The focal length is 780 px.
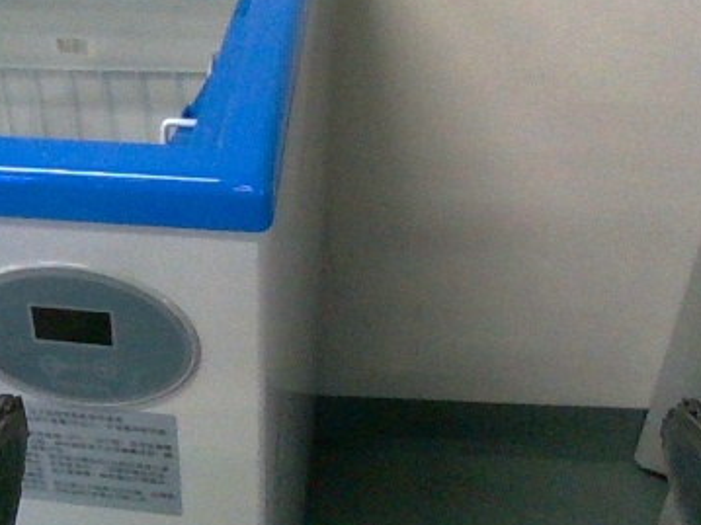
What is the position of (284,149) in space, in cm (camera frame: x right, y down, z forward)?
(-3.1, -5.2, 35.5)

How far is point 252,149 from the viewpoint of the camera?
0.331 metres

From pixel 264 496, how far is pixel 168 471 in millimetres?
53

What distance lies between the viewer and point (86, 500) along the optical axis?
420 millimetres

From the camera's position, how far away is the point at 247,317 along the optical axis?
0.351 meters

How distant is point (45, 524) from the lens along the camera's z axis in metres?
0.432

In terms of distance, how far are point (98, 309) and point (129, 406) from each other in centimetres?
6.0

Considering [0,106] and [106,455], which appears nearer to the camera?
[106,455]

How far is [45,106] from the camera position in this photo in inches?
34.24

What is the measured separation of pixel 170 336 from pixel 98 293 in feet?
0.127

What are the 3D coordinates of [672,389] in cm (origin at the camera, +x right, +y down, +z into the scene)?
(50.4, 20.0, 127.5)

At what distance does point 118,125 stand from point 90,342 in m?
0.574

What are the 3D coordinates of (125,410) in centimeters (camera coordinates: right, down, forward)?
(-11.3, 7.5, 38.4)

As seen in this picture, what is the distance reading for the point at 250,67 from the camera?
1.268 feet

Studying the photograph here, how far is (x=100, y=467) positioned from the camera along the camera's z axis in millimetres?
406

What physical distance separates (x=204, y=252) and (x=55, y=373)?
0.109 meters

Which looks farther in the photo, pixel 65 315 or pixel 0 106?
pixel 0 106

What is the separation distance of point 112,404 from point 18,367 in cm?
5.0

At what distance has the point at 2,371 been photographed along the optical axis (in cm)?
37.5

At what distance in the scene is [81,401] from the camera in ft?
1.253

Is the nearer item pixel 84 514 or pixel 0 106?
pixel 84 514
